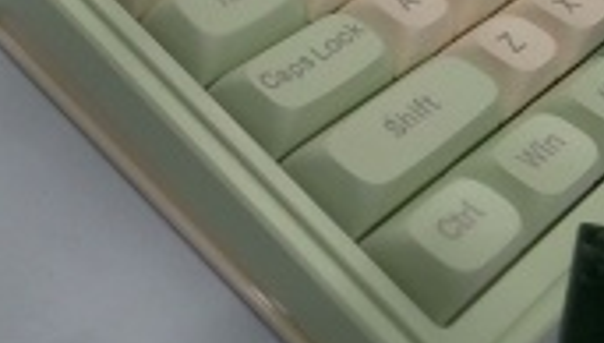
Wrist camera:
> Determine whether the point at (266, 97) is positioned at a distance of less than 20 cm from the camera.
Yep
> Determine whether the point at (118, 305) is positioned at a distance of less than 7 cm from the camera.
Nope
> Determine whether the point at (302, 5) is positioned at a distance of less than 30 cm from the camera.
Yep
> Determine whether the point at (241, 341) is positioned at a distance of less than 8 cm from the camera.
Nope
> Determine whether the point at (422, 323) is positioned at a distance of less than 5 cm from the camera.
Nope
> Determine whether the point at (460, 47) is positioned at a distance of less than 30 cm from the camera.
Yep
